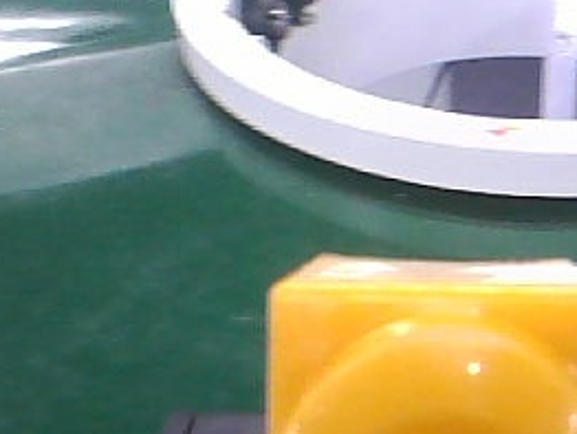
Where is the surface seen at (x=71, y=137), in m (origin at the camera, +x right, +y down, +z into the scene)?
(-0.144, -0.054, 0.766)

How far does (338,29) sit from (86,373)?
0.622 meters

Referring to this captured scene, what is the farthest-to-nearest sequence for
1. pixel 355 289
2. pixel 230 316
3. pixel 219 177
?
pixel 219 177
pixel 230 316
pixel 355 289

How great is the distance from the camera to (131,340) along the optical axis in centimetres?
58.2

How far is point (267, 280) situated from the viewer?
61.6 centimetres

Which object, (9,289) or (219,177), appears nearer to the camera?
(9,289)

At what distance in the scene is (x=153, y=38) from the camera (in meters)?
0.896

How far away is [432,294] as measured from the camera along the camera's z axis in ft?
0.323

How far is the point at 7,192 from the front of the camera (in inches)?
28.02

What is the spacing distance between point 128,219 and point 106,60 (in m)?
0.226

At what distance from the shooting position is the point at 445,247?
0.626 m

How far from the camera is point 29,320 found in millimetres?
603

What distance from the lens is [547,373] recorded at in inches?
3.65

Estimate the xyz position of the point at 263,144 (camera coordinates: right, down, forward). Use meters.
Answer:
(-0.017, -0.049, 0.742)

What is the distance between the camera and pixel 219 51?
0.775 meters

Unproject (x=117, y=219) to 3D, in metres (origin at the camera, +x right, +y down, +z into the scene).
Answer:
(-0.101, 0.001, 0.679)

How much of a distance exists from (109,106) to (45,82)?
0.216 feet

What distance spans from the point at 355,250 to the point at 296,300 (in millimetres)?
532

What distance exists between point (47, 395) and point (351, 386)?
48.0 centimetres

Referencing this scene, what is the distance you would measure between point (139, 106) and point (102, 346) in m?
0.264

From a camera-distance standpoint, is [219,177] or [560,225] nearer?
[560,225]

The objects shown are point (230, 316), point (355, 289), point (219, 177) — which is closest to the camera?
point (355, 289)
